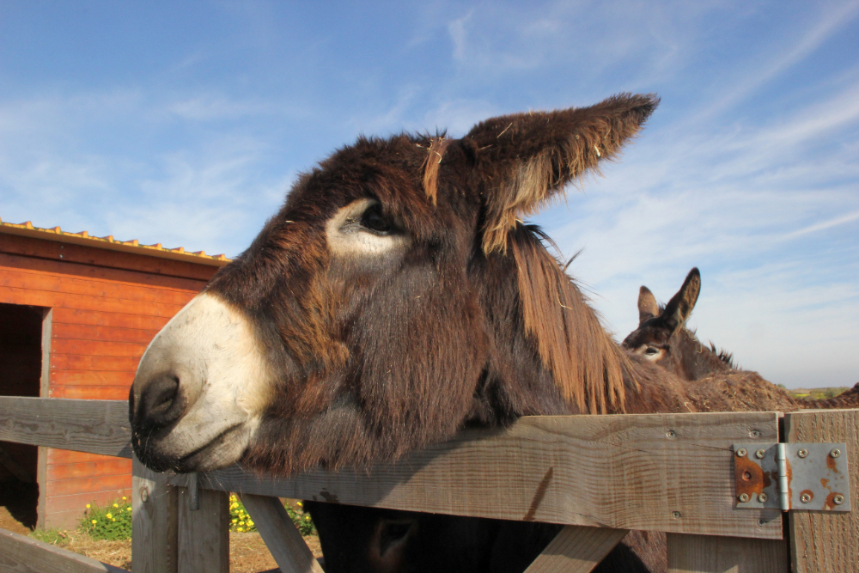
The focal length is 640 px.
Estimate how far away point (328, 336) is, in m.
1.04
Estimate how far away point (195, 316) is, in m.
1.00
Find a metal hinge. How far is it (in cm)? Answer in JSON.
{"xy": [792, 476], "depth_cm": 71.9}
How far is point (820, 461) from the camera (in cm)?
70.5
